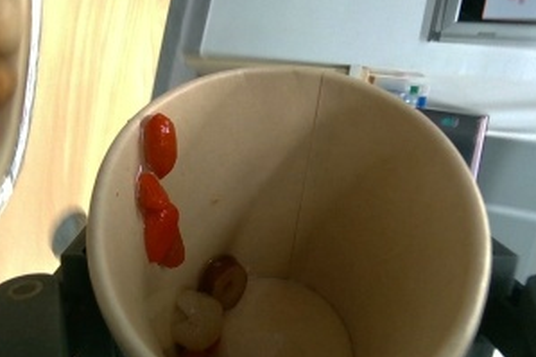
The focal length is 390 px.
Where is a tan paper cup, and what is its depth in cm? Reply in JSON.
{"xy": [319, 182], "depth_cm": 12.1}
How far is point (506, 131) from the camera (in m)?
1.704
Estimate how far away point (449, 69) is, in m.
1.247
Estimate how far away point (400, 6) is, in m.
1.300
